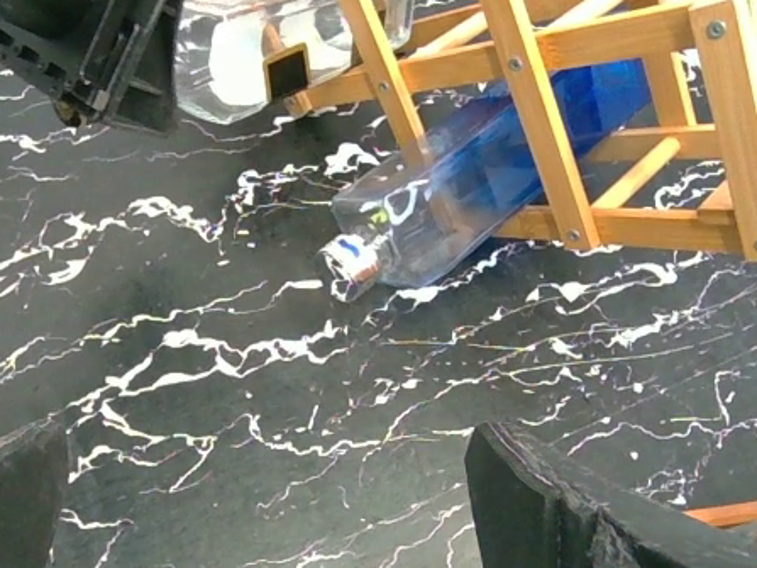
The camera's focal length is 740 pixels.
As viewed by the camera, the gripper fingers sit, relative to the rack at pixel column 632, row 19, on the left.
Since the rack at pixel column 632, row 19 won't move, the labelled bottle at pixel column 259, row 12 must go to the right in the image to meet it.
